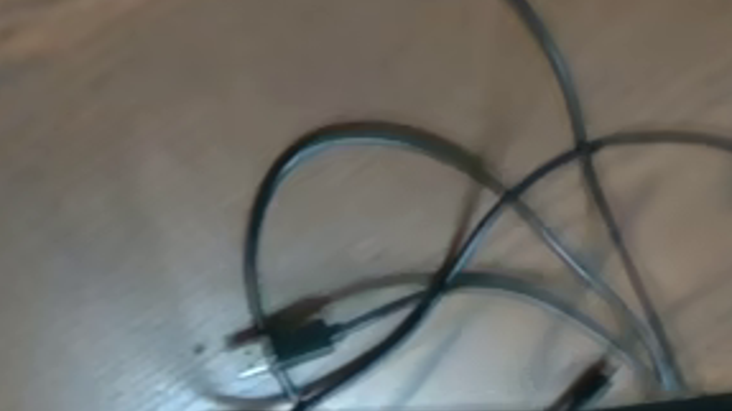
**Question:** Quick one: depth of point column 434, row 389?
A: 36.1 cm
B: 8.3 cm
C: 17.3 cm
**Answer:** A

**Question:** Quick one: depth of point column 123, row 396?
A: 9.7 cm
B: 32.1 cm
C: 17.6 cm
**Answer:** B

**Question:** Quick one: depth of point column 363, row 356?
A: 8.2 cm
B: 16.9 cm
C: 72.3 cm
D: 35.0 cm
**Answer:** D

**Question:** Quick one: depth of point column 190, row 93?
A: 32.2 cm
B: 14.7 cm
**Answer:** A

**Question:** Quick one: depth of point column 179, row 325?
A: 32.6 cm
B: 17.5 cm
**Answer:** A

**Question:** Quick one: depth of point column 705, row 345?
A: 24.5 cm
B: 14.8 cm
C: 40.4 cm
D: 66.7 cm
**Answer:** C

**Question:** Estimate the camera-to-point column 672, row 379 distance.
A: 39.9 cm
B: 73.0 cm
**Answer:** A

